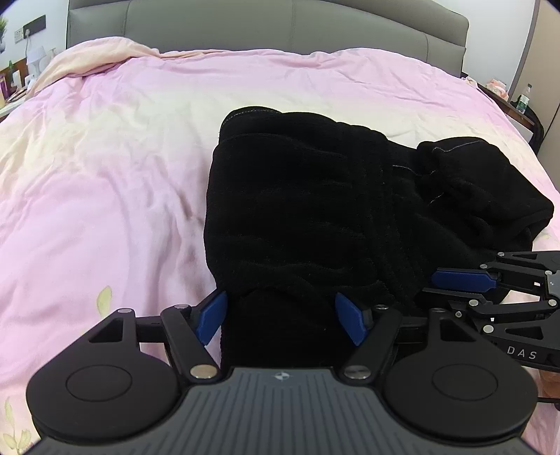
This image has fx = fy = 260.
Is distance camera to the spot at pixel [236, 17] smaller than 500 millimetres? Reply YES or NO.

NO

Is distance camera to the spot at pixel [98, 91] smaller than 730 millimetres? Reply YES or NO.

YES

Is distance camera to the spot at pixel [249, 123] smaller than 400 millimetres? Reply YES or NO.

YES

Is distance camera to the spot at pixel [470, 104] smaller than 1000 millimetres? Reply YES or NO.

YES

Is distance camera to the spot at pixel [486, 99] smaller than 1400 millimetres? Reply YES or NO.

YES

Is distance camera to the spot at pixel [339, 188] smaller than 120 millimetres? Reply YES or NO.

NO

